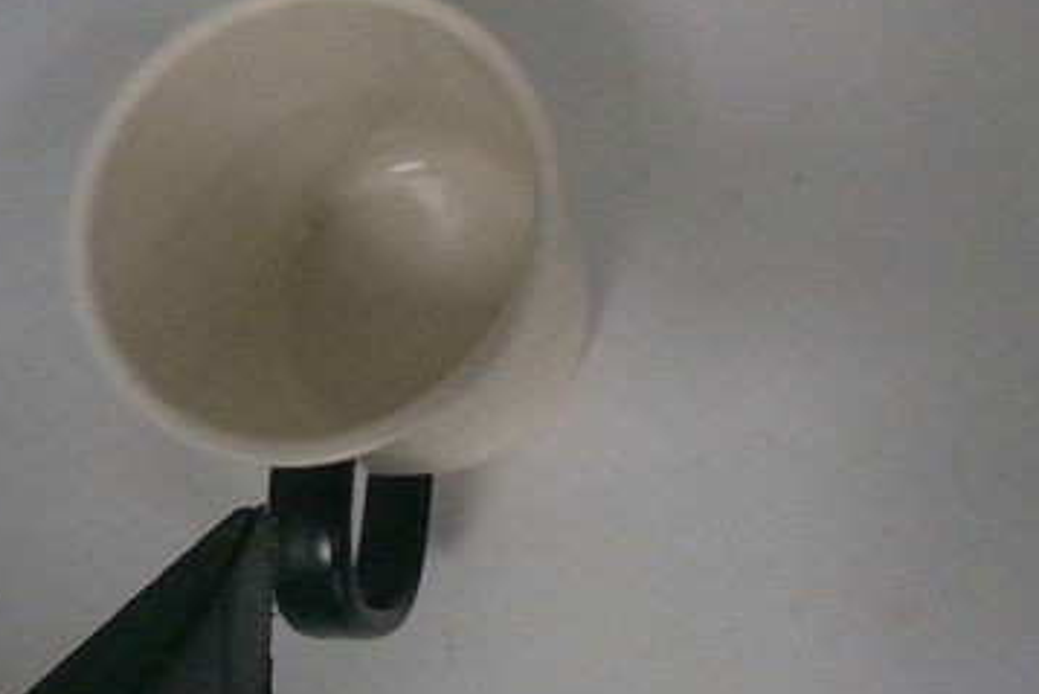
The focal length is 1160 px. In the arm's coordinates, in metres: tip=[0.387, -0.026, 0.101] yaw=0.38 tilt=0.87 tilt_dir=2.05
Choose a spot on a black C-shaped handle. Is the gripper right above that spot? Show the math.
Black C-shaped handle: at (329, 596)
Spot straight below the gripper: (719, 605)
Gap right in the image ~ -0.071 m
Gap up in the image ~ -0.002 m
Image right, in the arm's axes = (cos(yaw), sin(yaw)) = (cos(0.38), sin(0.38)) = (0.929, 0.371)
Image up, in the arm's axes = (-sin(yaw), cos(yaw)) = (-0.371, 0.929)
Move = gap right * image right + gap up * image up = -0.071 * (0.929, 0.371) + (-0.002) * (-0.371, 0.929) = (-0.065, -0.028) m
New position = tip + move = (0.387, -0.026) + (-0.065, -0.028) = (0.322, -0.054) m
Length of the move = sqrt((-0.065)**2 + (-0.028)**2) = 0.071 m
Lined up (within 0.02 m)? 0.071 >= 0.02, so no
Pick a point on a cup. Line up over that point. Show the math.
Cup: at (329, 268)
Spot straight below the gripper: (719, 605)
Gap right in the image ~ -0.098 m
Gap up in the image ~ 0.081 m
Image right, in the arm's axes = (cos(yaw), sin(yaw)) = (cos(0.38), sin(0.38)) = (0.929, 0.371)
Image up, in the arm's axes = (-sin(yaw), cos(yaw)) = (-0.371, 0.929)
Move = gap right * image right + gap up * image up = -0.098 * (0.929, 0.371) + 0.081 * (-0.371, 0.929) = (-0.121, 0.039) m
New position = tip + move = (0.387, -0.026) + (-0.121, 0.039) = (0.266, 0.013) m
Length of the move = sqrt((-0.121)**2 + 0.039**2) = 0.127 m
Lined up already (within 0.02 m)? 0.127 >= 0.02, so no
